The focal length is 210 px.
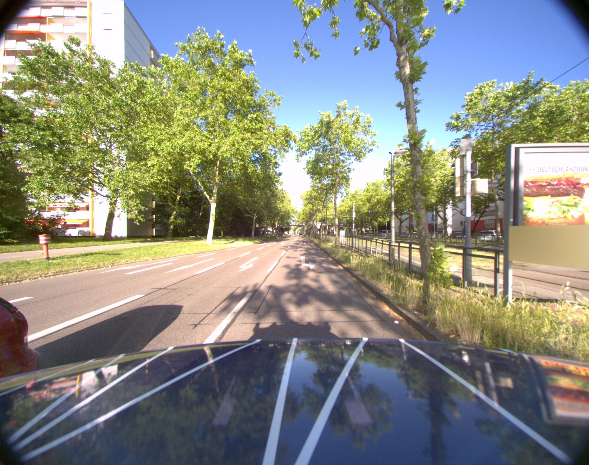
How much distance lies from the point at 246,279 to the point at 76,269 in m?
8.32

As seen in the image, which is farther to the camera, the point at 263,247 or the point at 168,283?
the point at 263,247

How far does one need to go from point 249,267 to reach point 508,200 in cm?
930

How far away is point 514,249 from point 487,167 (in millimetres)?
23480

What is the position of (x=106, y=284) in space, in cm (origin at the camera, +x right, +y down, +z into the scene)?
(-688, 180, 752)

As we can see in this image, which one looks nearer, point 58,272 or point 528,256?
point 528,256

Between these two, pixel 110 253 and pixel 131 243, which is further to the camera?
pixel 131 243

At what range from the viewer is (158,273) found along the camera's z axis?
948 centimetres

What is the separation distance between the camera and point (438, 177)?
4161mm

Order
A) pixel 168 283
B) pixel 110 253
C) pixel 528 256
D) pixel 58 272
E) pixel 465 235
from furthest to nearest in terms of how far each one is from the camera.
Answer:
pixel 110 253 > pixel 58 272 > pixel 168 283 > pixel 465 235 > pixel 528 256

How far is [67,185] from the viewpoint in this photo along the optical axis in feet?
46.5

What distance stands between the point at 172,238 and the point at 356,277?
3150cm

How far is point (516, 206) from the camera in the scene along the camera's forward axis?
10.5ft

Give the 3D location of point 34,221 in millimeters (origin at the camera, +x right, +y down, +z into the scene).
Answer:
(-21966, -1106, 17382)

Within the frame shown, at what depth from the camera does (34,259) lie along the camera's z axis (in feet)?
35.3

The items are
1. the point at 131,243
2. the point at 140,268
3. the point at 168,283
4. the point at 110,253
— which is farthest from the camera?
the point at 131,243

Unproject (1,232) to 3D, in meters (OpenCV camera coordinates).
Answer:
(-18.38, -0.17, 12.92)

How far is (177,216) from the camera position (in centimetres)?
3725

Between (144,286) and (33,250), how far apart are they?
13.2m

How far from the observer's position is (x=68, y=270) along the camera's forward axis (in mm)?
9197

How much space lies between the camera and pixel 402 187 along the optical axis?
31.0 m

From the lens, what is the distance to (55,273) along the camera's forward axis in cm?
869

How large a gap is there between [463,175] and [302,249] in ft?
51.0
